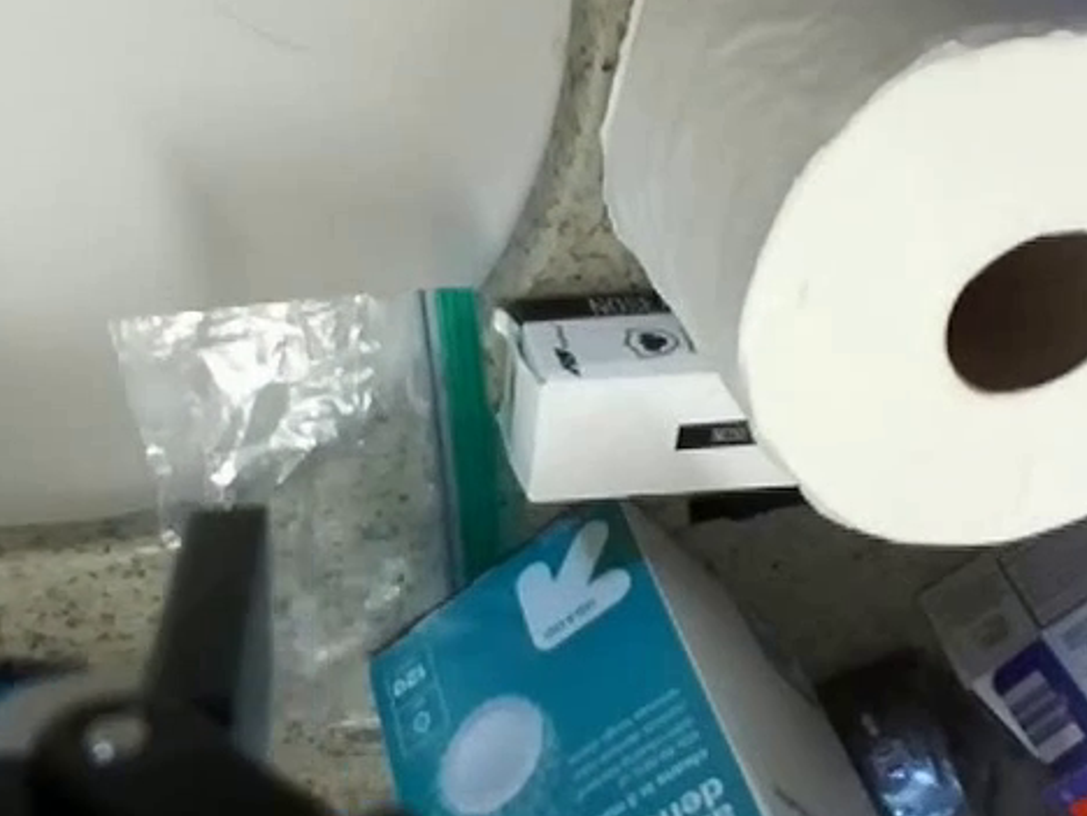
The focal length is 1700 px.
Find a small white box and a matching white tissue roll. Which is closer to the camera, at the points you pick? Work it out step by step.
Small white box: pixel (618, 421), depth ≈ 46.1 cm
Matching white tissue roll: pixel (978, 177), depth ≈ 34.4 cm
Comparison: 34.4 < 46.1
Closer to the camera: matching white tissue roll
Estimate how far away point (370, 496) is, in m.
0.513
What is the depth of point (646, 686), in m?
0.464
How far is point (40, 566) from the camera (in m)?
0.512
